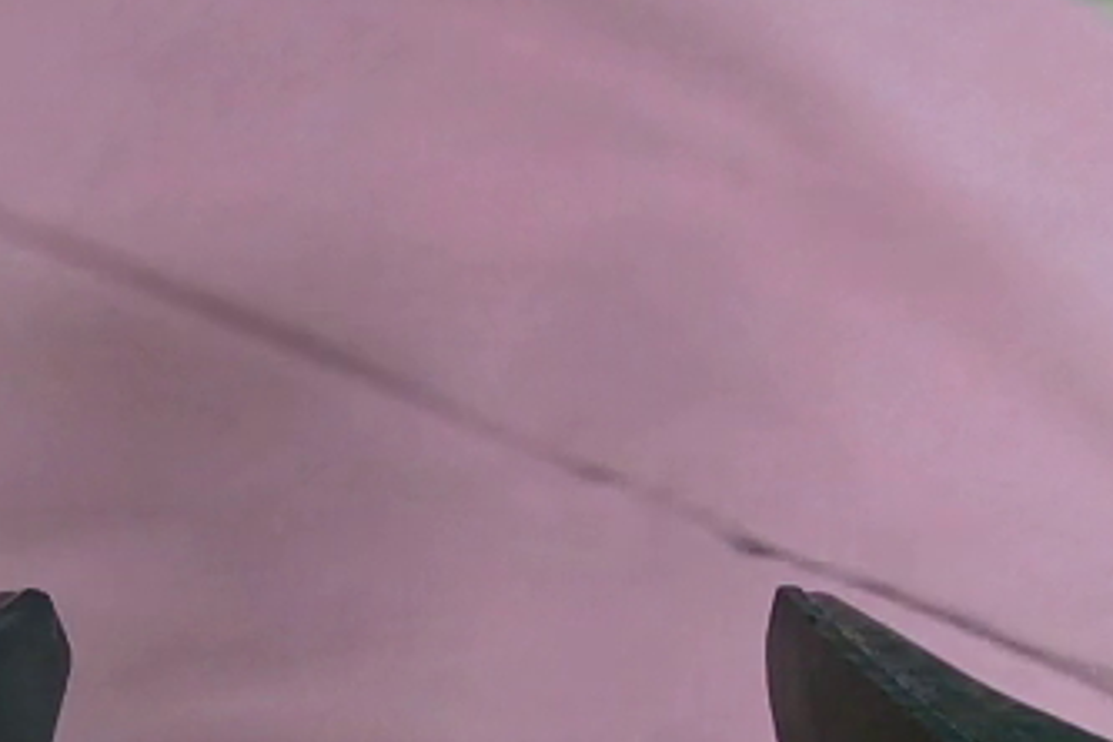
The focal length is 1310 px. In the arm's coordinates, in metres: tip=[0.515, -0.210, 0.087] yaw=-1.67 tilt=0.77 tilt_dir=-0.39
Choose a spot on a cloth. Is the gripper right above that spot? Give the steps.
Cloth: pixel (259, 155)
Spot straight below the gripper: (319, 512)
Gap right in the picture ≈ -0.009 m
Gap up in the picture ≈ 0.055 m
Picture right, in the arm's axes = (cos(yaw), sin(yaw)) = (cos(-1.67), sin(-1.67)) = (-0.099, -0.995)
Picture up, in the arm's axes = (-sin(yaw), cos(yaw)) = (0.995, -0.099)
Move = gap right × picture right + gap up × picture up = -0.009 × (-0.099, -0.995) + 0.055 × (0.995, -0.099) = (0.056, 0.004) m
Target = tip + move = (0.515, -0.210) + (0.056, 0.004) = (0.571, -0.206) m
Length of the move = √(0.056² + 0.004²) = 0.056 m
Lined up (within 0.02 m)? 0.056 ≥ 0.02, so no
